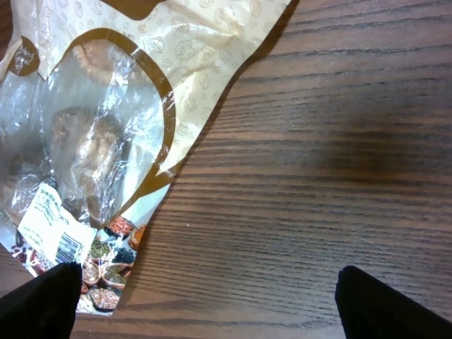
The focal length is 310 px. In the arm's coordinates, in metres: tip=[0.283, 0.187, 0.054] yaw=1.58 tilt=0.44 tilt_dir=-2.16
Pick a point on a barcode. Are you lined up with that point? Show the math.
Barcode: at (69, 248)
Spot straight below the gripper: (256, 216)
Error right in the picture ≈ -0.108 m
Error up in the picture ≈ -0.029 m
Picture right, in the arm's axes = (cos(yaw), sin(yaw)) = (cos(1.58), sin(1.58)) = (-0.009, 1.000)
Picture up, in the arm's axes = (-sin(yaw), cos(yaw)) = (-1.000, -0.009)
Move = error right × picture right + error up × picture up = -0.108 × (-0.009, 1.000) + (-0.029) × (-1.000, -0.009) = (0.030, -0.108) m
Target = tip + move = (0.283, 0.187) + (0.030, -0.108) = (0.313, 0.079) m
Length of the move = √(0.030² + (-0.108)²) = 0.112 m
Lined up (within 0.02 m)? 0.112 ≥ 0.02, so no
